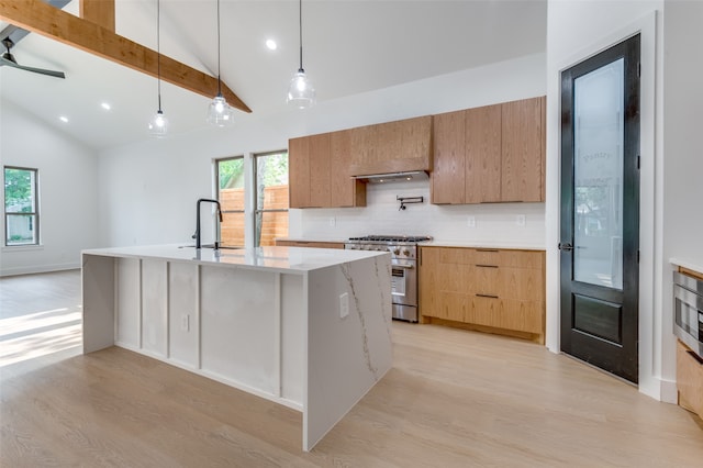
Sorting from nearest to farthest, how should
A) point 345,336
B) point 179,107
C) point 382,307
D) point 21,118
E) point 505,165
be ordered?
point 345,336 < point 382,307 < point 505,165 < point 179,107 < point 21,118

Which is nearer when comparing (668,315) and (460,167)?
(668,315)

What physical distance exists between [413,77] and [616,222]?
9.35 ft

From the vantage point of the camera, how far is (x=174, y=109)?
6.06m

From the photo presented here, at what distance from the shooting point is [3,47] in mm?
5082

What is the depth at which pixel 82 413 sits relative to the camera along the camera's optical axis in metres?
1.97

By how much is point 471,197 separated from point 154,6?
14.9ft

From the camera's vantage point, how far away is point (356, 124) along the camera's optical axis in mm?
4770

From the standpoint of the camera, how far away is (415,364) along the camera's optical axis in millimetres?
2688

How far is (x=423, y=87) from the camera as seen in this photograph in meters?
4.26

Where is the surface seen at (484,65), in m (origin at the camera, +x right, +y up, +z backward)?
(1.53, 1.94, -3.87)

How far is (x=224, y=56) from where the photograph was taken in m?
4.74

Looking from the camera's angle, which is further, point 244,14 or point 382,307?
point 244,14

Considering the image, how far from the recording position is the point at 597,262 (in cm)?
259

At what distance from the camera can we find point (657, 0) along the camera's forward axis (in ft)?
6.93

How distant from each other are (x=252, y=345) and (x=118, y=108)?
21.1 feet

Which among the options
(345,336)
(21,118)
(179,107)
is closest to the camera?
(345,336)

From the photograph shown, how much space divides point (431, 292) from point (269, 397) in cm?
206

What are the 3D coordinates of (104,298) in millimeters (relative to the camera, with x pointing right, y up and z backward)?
(-2226, -580, -3041)

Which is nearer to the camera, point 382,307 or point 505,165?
point 382,307

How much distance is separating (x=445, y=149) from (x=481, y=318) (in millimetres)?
1831

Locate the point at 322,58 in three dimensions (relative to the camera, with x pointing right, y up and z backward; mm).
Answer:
(-368, 2216, -4262)

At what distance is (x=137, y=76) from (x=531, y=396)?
21.8ft
